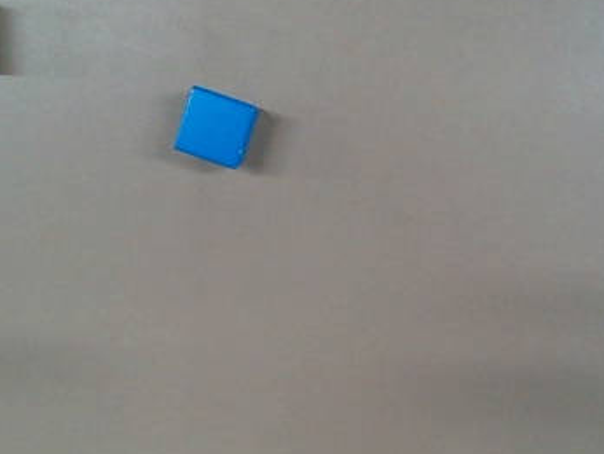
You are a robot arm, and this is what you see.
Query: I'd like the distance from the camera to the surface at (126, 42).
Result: The camera is 55.3 centimeters from the surface at (126, 42).
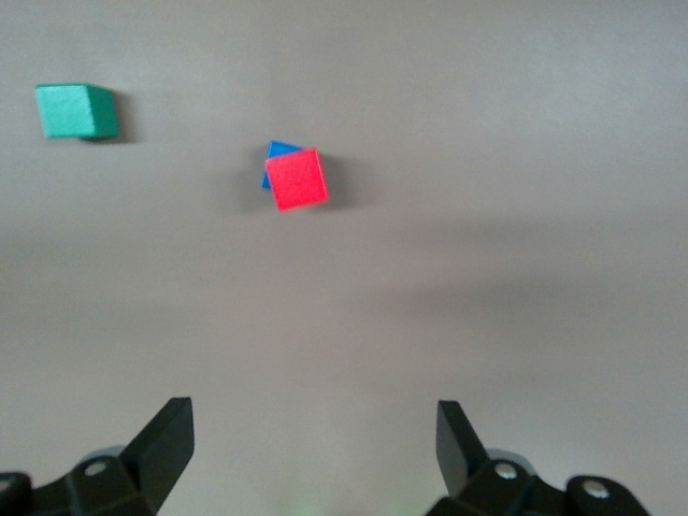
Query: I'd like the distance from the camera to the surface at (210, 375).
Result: The camera is 55.1 centimeters from the surface at (210, 375).
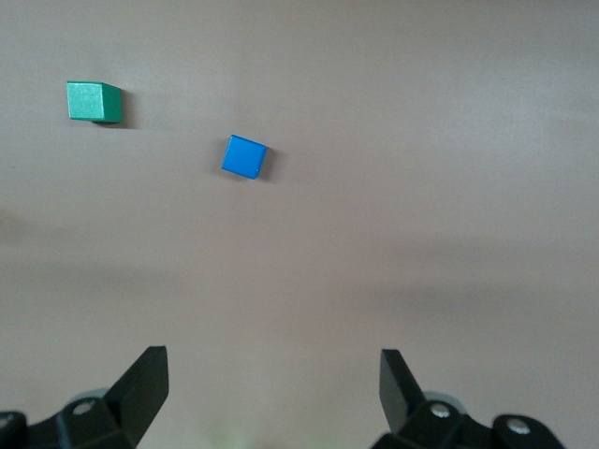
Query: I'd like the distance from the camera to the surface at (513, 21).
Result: The camera is 51.7 centimeters from the surface at (513, 21).
